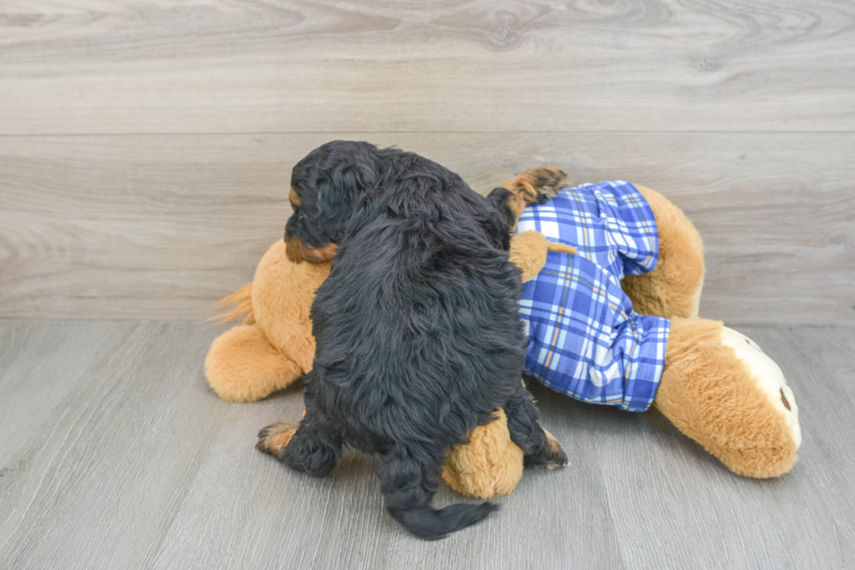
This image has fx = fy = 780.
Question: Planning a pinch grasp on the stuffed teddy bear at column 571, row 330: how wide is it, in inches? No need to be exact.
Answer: about 10 in

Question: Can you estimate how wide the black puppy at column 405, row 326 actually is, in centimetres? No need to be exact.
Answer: about 14 cm

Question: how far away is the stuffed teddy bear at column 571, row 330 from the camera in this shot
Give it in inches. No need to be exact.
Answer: about 24 in

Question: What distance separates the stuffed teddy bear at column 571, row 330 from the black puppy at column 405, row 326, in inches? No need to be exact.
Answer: about 6 in

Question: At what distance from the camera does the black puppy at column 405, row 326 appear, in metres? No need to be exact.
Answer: about 0.53 m

